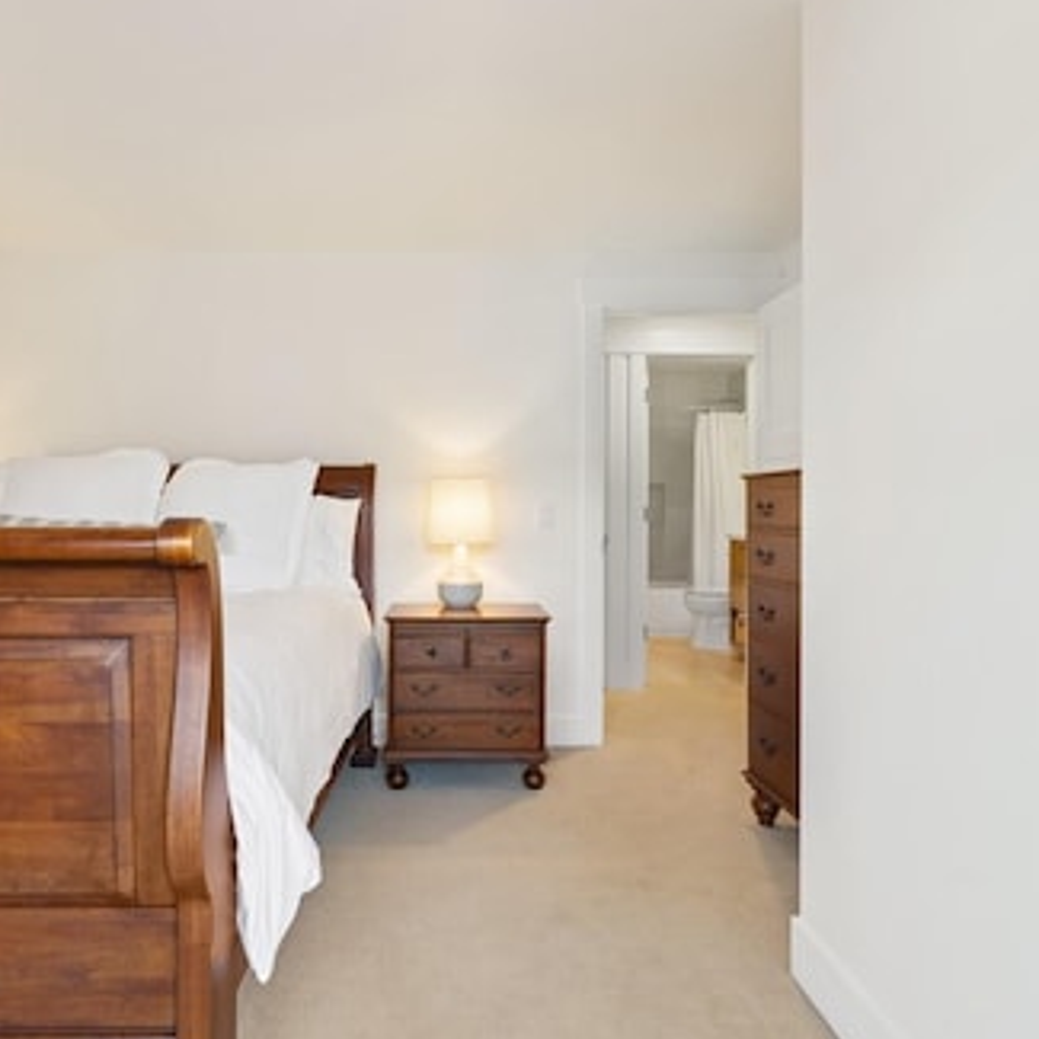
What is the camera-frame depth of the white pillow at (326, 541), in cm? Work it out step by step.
Opposite edges: (331, 496), (328, 586)
True size across the line of sight ≈ 37.0 cm
Size in pixels = √((331 − 328)² + (586 − 496)²) = 90 px
Focal length ≈ 850 px
Distance from the camera = focal length × true size ÷ size in pixels = 850 × 37.0 ÷ 90 = 349.4 cm
